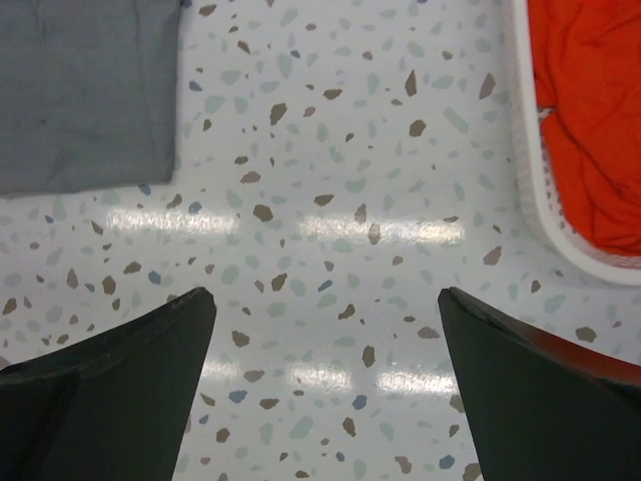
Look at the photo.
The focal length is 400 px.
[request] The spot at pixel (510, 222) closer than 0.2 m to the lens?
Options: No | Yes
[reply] No
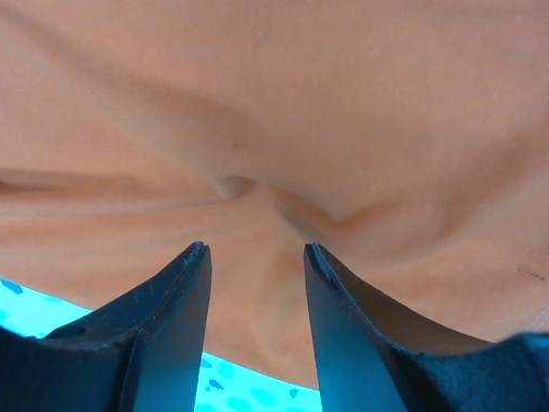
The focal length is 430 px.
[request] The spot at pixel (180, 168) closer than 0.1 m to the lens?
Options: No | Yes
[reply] No
